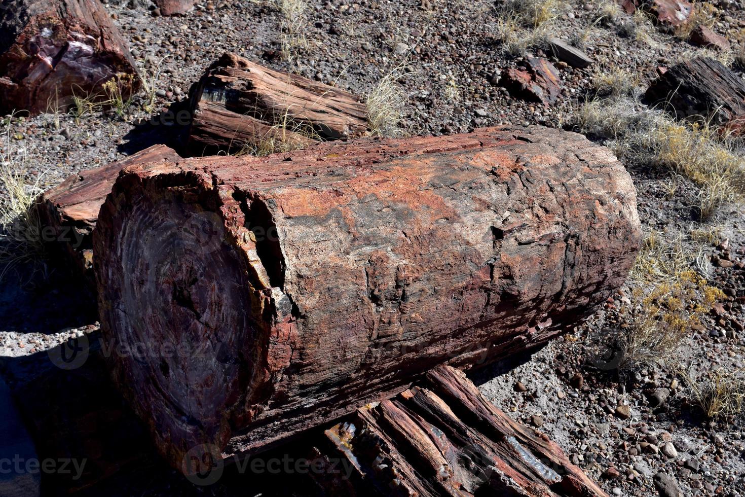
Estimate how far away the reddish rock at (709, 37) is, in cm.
649.2
